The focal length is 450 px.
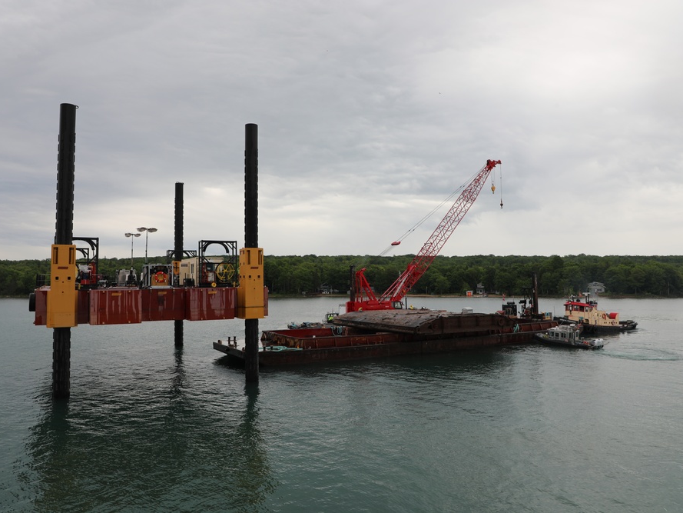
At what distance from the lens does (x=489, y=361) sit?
47.2 metres

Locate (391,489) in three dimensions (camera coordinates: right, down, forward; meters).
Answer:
(2.04, 9.49, 18.16)

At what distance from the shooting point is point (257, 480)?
18980 millimetres

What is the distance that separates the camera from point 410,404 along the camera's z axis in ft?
99.2

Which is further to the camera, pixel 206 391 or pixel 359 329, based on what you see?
pixel 359 329

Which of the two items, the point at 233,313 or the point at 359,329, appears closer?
the point at 233,313

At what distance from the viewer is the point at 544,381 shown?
37.4 metres

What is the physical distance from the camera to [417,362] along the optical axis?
45.9 meters

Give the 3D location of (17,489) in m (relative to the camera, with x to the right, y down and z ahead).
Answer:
(-13.01, 9.35, 17.96)

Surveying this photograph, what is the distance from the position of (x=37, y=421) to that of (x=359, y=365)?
26.1 m

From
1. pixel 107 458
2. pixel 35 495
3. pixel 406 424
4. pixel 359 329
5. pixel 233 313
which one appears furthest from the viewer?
pixel 359 329

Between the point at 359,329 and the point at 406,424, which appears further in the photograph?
the point at 359,329

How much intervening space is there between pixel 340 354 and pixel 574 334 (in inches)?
1275

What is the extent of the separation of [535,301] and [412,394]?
45.4m

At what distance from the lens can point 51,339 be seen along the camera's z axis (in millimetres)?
63590

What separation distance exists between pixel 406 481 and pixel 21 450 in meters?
18.7

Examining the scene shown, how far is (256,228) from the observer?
110ft

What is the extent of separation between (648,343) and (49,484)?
67.6 meters

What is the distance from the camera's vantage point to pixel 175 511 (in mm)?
16445

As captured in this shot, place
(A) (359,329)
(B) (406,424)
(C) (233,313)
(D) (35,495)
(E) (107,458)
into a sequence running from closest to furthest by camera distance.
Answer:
(D) (35,495) → (E) (107,458) → (B) (406,424) → (C) (233,313) → (A) (359,329)

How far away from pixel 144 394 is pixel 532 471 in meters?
26.3

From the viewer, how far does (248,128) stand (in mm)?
33881

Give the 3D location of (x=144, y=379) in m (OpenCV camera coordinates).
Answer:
(-16.51, 10.34, 37.54)
